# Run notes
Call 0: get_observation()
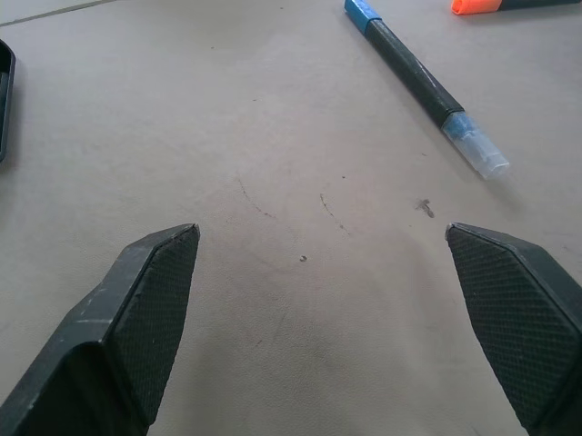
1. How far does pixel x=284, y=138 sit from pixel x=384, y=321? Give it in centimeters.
8.9
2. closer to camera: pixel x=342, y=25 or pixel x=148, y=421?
pixel x=148, y=421
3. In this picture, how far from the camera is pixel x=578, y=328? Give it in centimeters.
5.7
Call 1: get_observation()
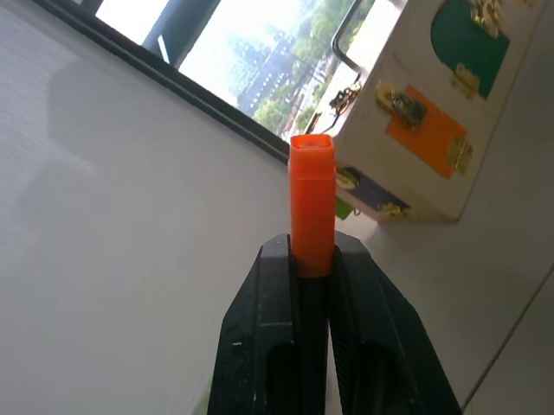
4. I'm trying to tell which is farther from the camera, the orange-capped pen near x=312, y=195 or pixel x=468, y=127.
pixel x=468, y=127
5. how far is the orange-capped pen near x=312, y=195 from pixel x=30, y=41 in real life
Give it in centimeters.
58.5
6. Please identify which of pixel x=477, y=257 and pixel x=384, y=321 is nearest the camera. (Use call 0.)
pixel x=477, y=257
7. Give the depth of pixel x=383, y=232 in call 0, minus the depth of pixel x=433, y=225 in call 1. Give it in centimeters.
-18.0
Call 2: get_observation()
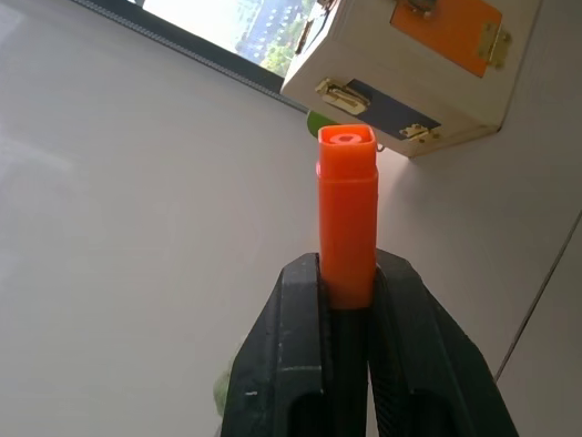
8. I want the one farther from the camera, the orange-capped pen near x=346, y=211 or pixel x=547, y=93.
pixel x=547, y=93
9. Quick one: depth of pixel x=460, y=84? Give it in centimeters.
27.6
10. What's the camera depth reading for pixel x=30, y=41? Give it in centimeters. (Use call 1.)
47.6
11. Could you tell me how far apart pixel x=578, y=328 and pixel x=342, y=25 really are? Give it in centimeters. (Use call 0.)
21.3
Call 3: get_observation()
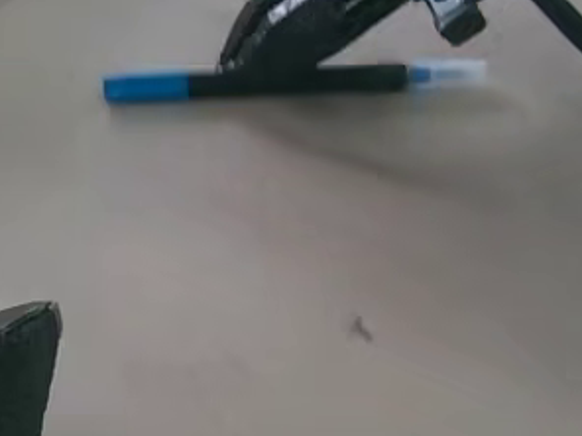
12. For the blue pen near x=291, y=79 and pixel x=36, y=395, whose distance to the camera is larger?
blue pen near x=291, y=79
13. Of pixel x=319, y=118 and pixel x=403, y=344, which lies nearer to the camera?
pixel x=403, y=344
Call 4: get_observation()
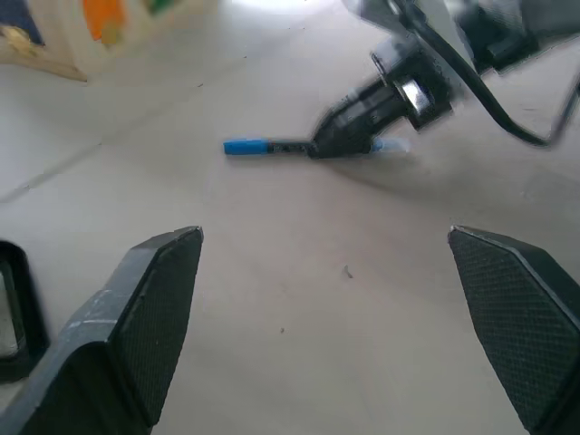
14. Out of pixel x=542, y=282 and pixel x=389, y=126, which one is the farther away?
pixel x=389, y=126
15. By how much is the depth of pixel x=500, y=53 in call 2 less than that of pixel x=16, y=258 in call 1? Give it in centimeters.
20.6
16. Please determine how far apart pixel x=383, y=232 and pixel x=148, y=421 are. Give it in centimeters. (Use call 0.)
9.7
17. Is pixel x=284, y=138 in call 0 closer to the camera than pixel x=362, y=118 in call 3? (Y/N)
Y
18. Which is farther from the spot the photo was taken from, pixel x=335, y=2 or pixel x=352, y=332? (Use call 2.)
pixel x=335, y=2
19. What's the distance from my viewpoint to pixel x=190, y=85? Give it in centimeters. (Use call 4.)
33.6
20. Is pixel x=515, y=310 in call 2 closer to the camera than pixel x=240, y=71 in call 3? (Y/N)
Y
